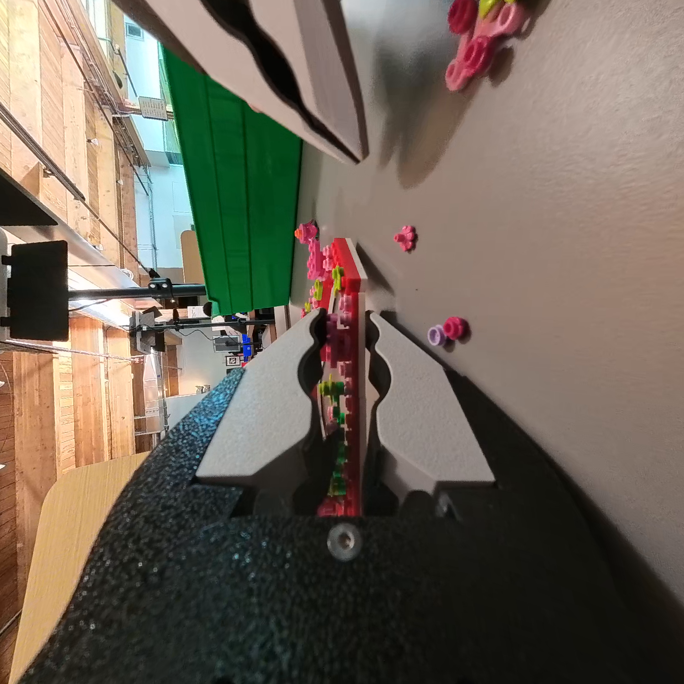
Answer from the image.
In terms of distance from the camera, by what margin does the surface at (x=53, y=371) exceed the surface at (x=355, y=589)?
~354.7 cm
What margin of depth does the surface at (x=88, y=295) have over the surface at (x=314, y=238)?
~26.4 cm
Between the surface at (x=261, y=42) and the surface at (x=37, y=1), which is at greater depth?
the surface at (x=37, y=1)
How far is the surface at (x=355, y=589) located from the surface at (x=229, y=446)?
~4.1 cm
